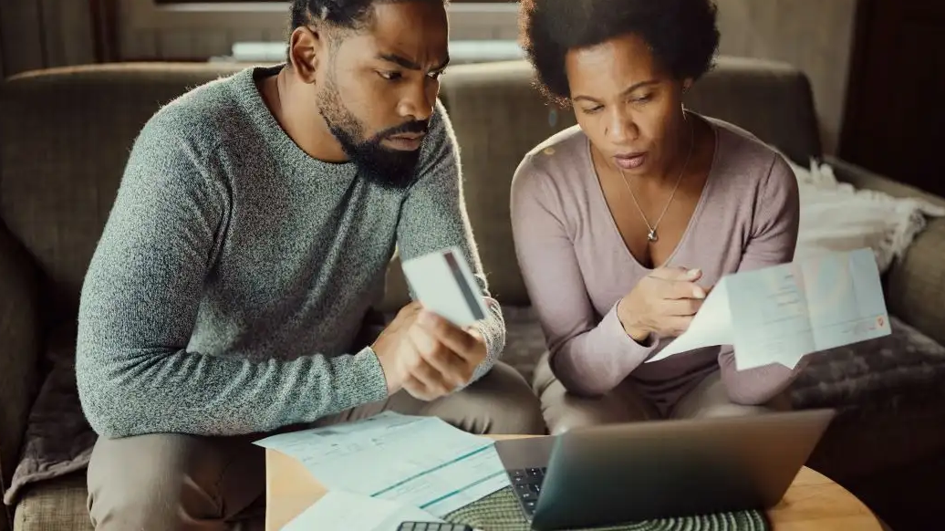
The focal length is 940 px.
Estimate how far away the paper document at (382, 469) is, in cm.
108.6
